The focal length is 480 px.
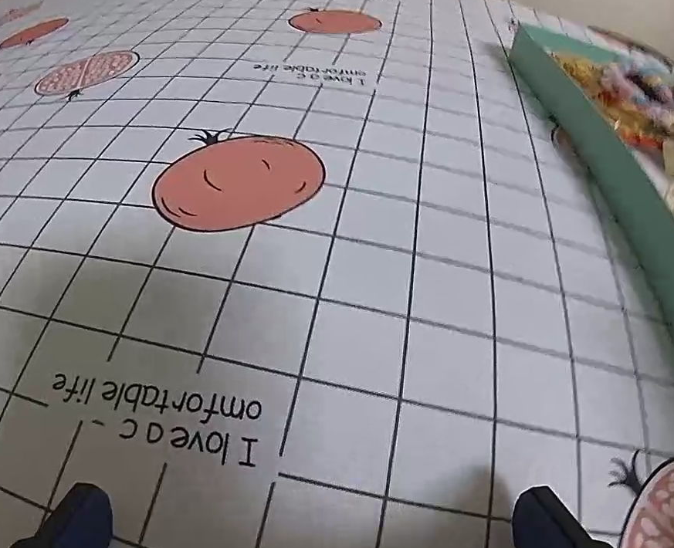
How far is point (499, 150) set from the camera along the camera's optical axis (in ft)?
0.73

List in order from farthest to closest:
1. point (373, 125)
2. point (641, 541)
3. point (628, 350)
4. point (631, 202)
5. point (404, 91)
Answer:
1. point (404, 91)
2. point (373, 125)
3. point (631, 202)
4. point (628, 350)
5. point (641, 541)

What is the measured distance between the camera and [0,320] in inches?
5.32

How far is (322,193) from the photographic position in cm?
18.6

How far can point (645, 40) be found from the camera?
47.2cm

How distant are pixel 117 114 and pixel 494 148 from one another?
0.19 m

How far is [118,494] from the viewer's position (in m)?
0.10

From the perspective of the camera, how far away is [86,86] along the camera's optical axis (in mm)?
250

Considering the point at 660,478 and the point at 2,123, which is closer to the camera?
the point at 660,478

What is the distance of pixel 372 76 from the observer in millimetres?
264

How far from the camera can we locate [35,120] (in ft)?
0.74

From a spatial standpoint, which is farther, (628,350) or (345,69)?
(345,69)

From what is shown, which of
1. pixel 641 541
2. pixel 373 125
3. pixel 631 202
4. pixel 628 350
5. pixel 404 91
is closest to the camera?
pixel 641 541

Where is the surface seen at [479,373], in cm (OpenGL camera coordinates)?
(4.3, -2.9, -13.7)

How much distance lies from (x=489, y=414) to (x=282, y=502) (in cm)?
6.4

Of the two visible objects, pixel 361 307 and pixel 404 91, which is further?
pixel 404 91

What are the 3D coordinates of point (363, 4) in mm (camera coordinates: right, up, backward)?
(26, 240, -371)

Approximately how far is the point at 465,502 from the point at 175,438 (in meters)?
0.08

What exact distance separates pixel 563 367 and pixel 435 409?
0.162 feet

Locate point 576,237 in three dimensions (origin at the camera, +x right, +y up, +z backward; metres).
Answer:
(0.102, 0.019, -0.186)

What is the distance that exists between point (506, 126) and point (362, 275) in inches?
5.65

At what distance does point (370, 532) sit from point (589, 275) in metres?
0.13

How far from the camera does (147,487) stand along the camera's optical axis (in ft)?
0.35
